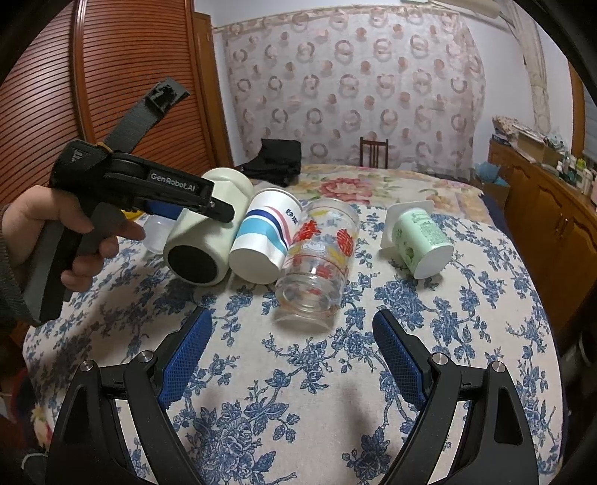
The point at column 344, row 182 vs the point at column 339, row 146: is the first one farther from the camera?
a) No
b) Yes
a) No

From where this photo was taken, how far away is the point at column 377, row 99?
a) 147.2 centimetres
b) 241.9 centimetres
a) 147.2 centimetres

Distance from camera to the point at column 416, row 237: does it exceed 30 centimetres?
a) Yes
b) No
b) No

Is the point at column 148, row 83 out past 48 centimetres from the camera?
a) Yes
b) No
a) Yes

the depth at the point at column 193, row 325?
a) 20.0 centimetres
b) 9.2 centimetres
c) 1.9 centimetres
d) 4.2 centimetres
b) 9.2 centimetres

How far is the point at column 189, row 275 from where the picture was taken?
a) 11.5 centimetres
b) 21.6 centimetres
b) 21.6 centimetres

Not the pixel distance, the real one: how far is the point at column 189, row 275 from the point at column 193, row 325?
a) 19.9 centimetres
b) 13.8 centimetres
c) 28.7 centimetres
b) 13.8 centimetres

